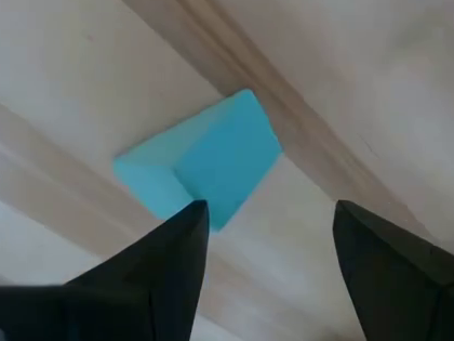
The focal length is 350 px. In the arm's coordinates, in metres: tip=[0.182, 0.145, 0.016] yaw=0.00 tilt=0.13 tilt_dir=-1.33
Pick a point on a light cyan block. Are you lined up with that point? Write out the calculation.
Light cyan block: at (202, 160)
Where the gripper would land: (266, 177)
Error right in the picture ≈ -0.022 m
Error up in the picture ≈ 0.016 m
Picture right, in the arm's axes = (cos(yaw), sin(yaw)) = (cos(0.00), sin(0.00)) = (1.000, 0.000)
Picture up, in the arm's axes = (-sin(yaw), cos(yaw)) = (0.000, 1.000)
Move = error right · picture right + error up · picture up = -0.022 · (1.000, 0.000) + 0.016 · (0.000, 1.000) = (-0.022, 0.016) m
New position = tip + move = (0.182, 0.145) + (-0.022, 0.016) = (0.160, 0.161) m
Distance to move = √((-0.022)² + 0.016²) = 0.027 m
Lined up (within 0.02 m)? 0.027 ≥ 0.02, so no
